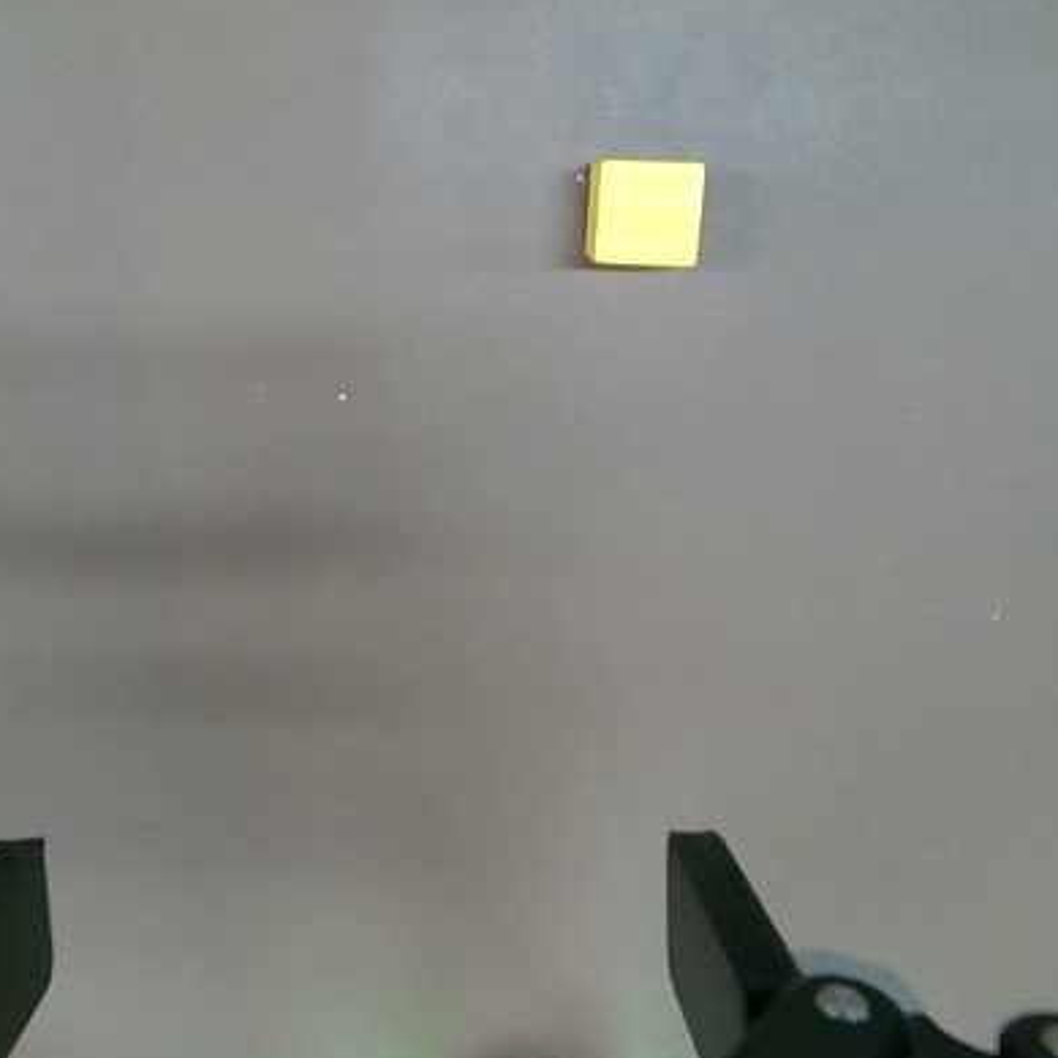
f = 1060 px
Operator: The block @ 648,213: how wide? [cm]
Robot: 5.8 centimeters
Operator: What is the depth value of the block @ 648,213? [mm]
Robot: 514 millimeters
